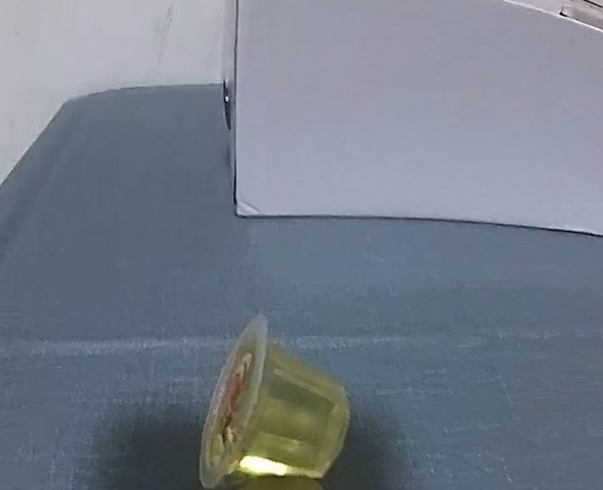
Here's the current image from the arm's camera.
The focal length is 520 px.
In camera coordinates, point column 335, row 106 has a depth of 0.219 meters.
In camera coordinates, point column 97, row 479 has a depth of 0.130 meters.
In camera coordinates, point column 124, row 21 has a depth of 0.383 meters.
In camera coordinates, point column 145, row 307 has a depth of 0.192 meters.
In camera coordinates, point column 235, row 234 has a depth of 0.235 meters.
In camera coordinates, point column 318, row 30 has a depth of 0.198 meters.
